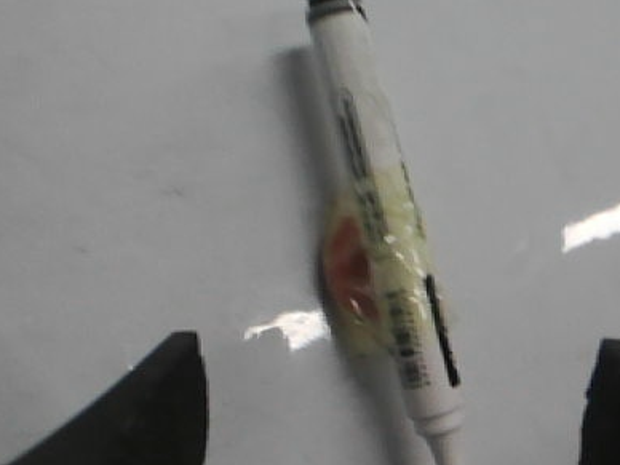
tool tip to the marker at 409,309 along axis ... 7.0 cm
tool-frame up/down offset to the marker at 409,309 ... 2.8 cm down
